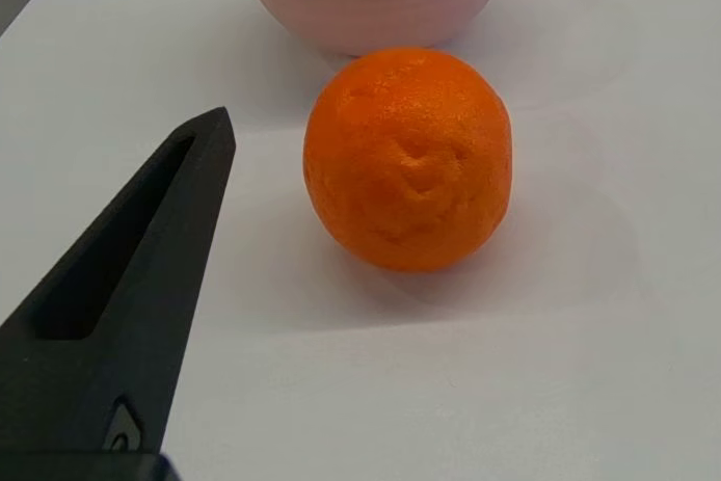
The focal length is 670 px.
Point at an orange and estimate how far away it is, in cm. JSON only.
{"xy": [407, 158], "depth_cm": 20.8}
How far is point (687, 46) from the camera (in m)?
0.356
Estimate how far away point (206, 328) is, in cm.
23.9
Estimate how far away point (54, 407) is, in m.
0.065
